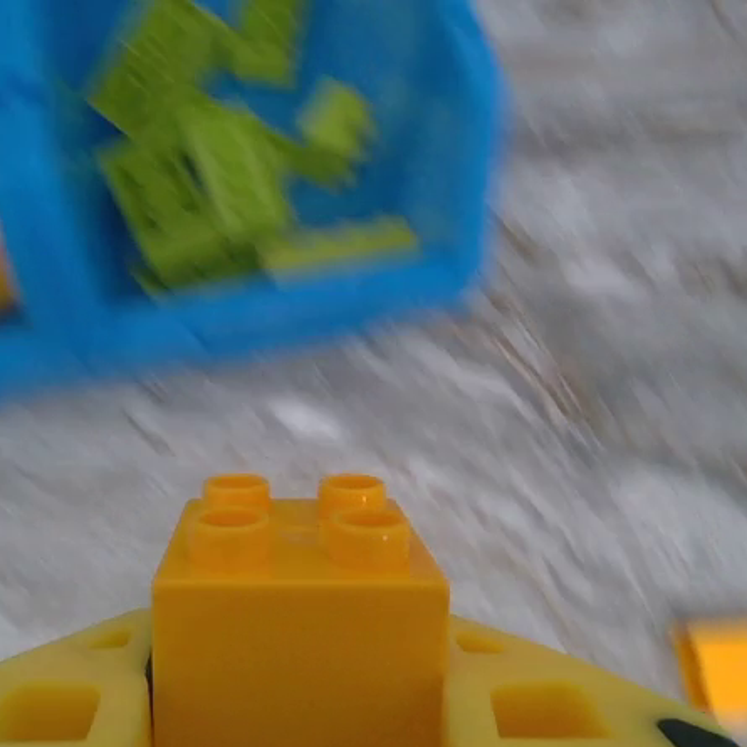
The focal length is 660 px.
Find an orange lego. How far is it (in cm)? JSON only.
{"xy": [299, 611], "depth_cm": 6.7}
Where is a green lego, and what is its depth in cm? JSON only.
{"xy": [292, 255], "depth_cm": 26.7}
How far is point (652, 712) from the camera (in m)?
0.062
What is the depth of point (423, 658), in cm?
7.0
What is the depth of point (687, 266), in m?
0.313
